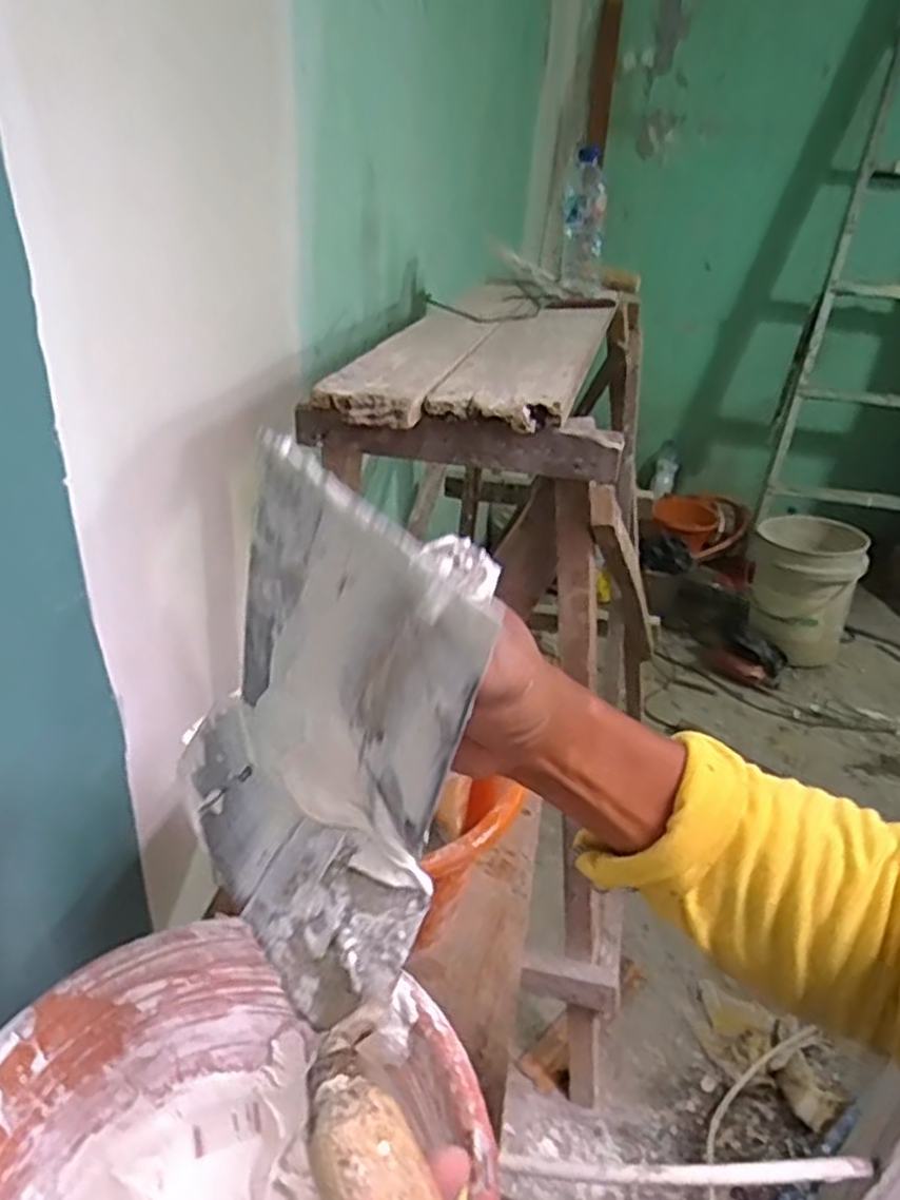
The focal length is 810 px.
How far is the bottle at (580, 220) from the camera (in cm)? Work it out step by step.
Endpoints: (590, 145), (578, 292)
Physical span ≈ 25.6 cm
Span in the image = √((590 - 578)² + (292 - 145)²) = 147 px
Distance from the camera = focal length × physical span / span in the image = 810 × 25.6 / 147 = 141.1 cm
